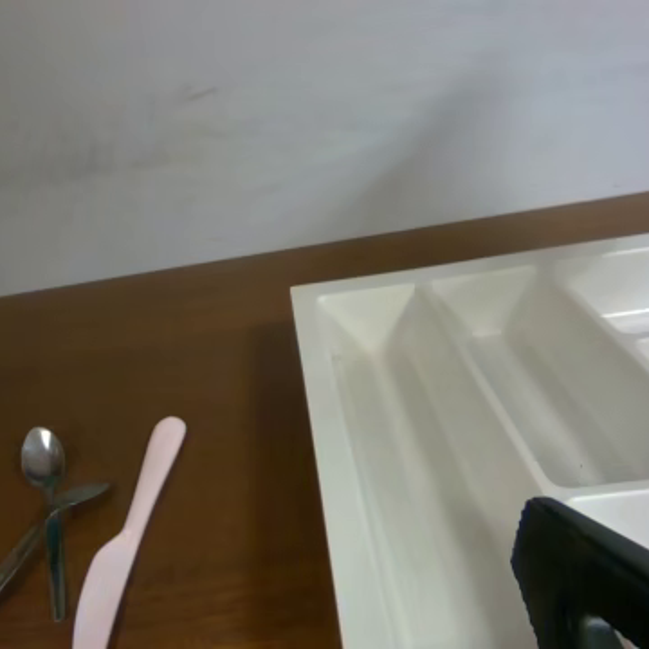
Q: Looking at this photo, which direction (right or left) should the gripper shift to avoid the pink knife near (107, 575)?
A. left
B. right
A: B. right
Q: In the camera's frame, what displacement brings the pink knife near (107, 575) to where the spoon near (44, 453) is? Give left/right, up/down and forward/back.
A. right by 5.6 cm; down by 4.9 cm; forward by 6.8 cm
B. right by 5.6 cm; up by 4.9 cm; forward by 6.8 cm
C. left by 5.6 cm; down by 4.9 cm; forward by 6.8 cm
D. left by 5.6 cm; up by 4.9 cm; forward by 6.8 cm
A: D. left by 5.6 cm; up by 4.9 cm; forward by 6.8 cm
